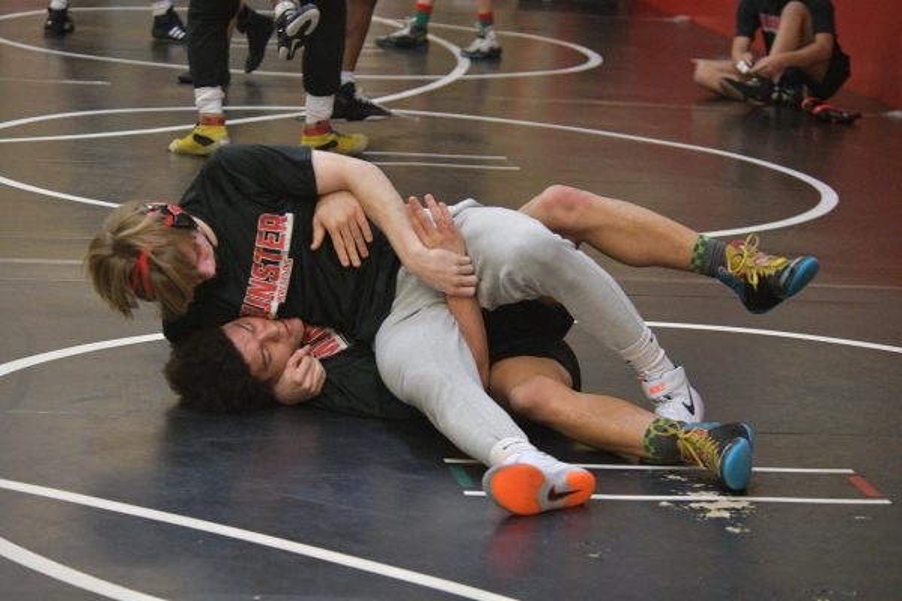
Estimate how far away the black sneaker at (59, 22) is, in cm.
1735.4
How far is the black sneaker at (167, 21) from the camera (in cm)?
1731.3
